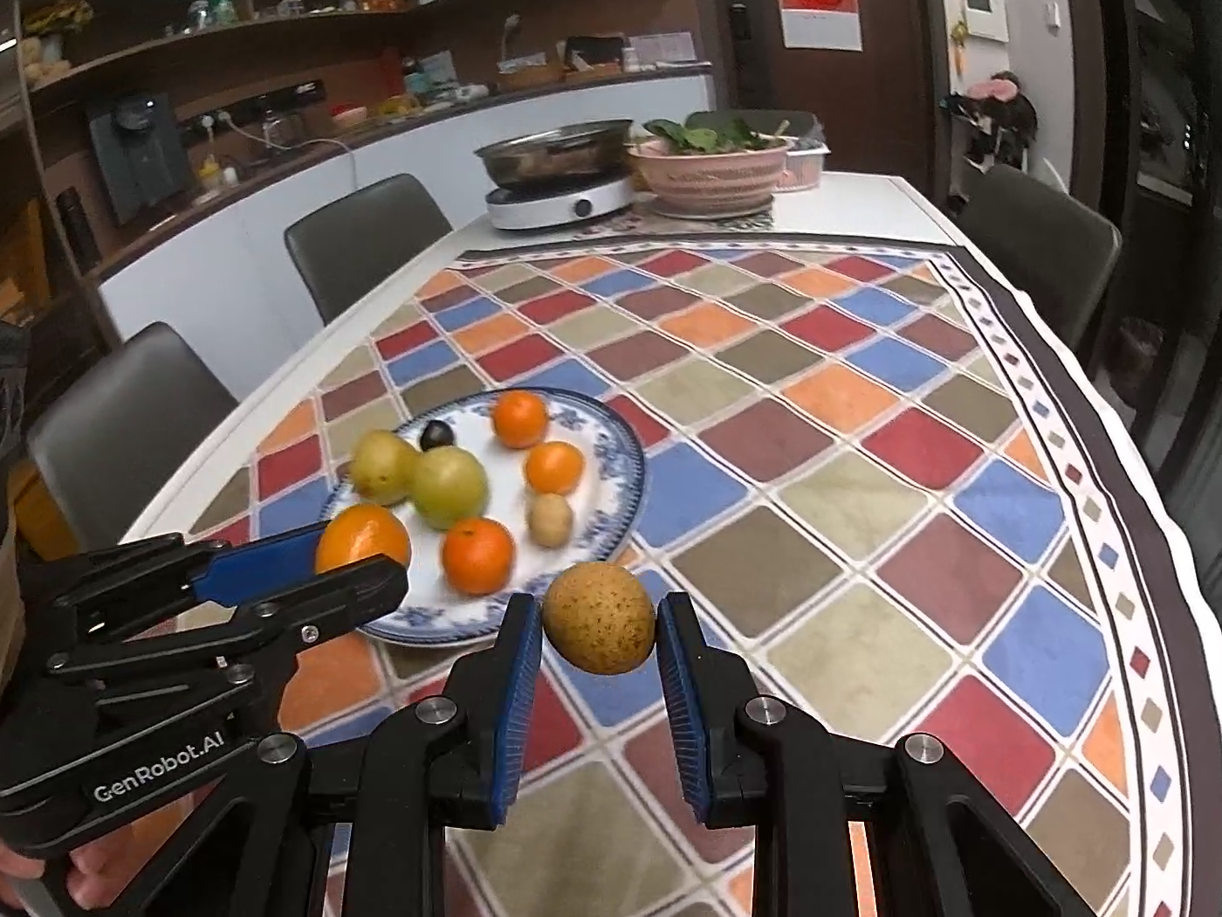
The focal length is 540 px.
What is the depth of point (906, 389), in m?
0.35
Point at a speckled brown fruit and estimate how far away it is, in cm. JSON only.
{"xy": [598, 618], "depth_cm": 11.0}
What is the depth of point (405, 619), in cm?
25.8
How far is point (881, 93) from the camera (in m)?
1.59
